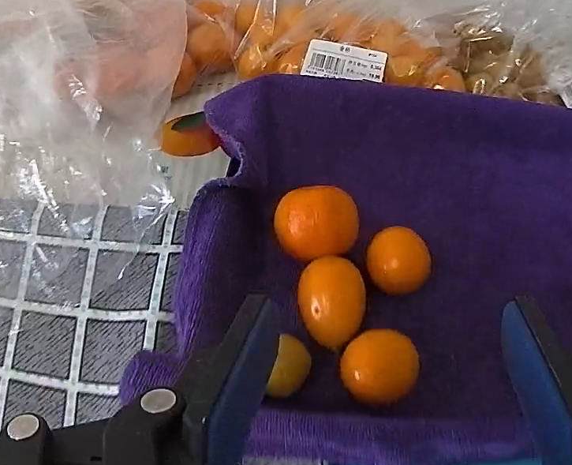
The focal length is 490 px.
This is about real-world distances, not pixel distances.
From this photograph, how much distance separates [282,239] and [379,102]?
11.3cm

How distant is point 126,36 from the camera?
11.32 inches

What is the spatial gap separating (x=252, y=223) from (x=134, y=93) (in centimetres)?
10.6

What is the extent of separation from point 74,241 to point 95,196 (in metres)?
0.029

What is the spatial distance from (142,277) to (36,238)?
7.3 centimetres

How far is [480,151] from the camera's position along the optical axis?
0.291 metres

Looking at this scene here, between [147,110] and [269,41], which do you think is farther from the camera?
[269,41]

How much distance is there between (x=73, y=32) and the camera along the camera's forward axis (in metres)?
0.274

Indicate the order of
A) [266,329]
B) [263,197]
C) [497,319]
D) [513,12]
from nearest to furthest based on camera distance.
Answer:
[266,329] → [497,319] → [263,197] → [513,12]

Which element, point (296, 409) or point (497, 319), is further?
point (497, 319)

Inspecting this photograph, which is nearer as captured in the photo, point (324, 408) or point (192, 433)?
point (192, 433)

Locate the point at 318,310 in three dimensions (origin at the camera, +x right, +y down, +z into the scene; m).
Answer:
(0.014, 0.034, 0.213)

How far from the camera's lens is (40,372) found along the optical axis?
22.1 cm

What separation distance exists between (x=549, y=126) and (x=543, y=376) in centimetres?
26.2

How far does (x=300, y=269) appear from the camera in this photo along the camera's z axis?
24.9 cm

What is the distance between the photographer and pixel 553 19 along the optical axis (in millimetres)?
302

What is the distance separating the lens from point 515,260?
0.813 ft

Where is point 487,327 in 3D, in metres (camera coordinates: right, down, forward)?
(0.099, 0.050, 0.226)

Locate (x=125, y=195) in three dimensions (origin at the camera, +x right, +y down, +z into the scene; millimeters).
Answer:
(-90, -18, 260)

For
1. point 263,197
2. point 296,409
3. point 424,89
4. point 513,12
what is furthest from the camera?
point 513,12

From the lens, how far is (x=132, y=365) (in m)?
0.178

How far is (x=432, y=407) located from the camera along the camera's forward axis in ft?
0.669

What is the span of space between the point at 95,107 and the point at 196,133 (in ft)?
0.242
